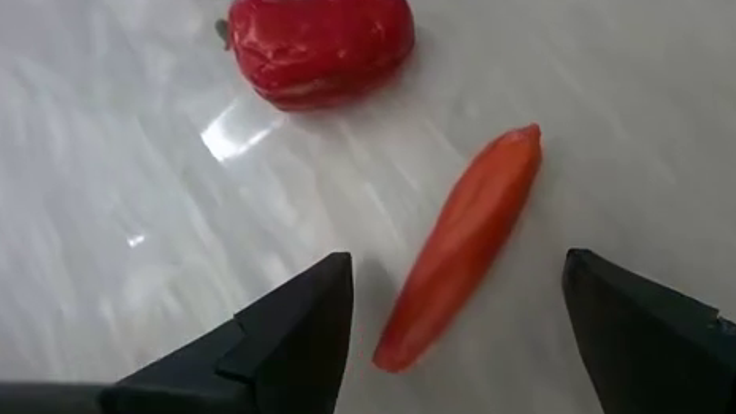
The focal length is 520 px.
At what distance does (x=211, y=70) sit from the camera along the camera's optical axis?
0.132m

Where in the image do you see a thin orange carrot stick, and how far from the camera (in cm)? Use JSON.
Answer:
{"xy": [460, 246], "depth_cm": 10.3}

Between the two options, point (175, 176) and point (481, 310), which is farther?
point (175, 176)

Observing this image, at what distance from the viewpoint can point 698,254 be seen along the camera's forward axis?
9.9cm

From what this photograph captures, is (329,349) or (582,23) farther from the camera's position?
(582,23)

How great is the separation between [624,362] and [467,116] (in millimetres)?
60

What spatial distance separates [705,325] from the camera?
0.221 ft

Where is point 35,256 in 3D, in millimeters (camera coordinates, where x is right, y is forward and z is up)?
(-82, 136, -12)

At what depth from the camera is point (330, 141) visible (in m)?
0.122

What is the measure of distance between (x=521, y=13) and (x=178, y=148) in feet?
0.291

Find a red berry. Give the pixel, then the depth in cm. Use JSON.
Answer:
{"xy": [318, 38], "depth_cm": 10.5}

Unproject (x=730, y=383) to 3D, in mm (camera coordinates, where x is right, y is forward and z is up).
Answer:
(43, 58, -21)

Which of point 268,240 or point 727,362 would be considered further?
point 268,240

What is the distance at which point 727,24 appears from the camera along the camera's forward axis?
104mm

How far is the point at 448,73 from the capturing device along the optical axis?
118 millimetres

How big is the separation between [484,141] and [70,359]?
11.0 cm

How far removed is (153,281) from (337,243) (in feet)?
0.150

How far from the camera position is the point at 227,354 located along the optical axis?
6.7 cm

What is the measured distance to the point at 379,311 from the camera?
0.113m
